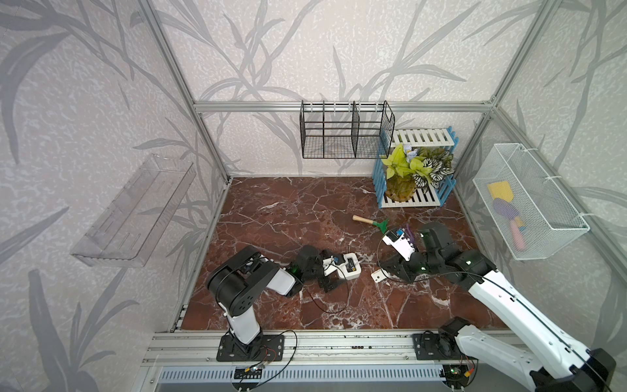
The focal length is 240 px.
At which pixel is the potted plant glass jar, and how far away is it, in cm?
(409, 170), 92.1 cm
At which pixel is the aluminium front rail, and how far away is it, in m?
(300, 347), 0.766 m
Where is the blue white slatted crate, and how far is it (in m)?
(435, 195), 1.129 m
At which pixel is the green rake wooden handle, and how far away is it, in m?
(383, 224), 1.042 m
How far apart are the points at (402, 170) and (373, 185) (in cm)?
27.0
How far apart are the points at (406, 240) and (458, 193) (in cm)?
73.4
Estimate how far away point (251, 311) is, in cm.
57.6
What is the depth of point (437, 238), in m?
0.564
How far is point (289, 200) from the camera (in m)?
1.139
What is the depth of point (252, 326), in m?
0.617
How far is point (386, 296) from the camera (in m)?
0.856
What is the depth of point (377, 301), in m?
0.843
